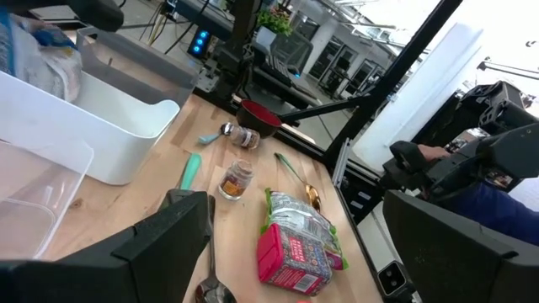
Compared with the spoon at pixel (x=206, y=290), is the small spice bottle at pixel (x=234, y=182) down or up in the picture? Up.
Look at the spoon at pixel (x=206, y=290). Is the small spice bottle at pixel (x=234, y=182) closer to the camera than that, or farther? Farther.
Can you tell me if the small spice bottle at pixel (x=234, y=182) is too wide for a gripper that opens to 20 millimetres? Yes.
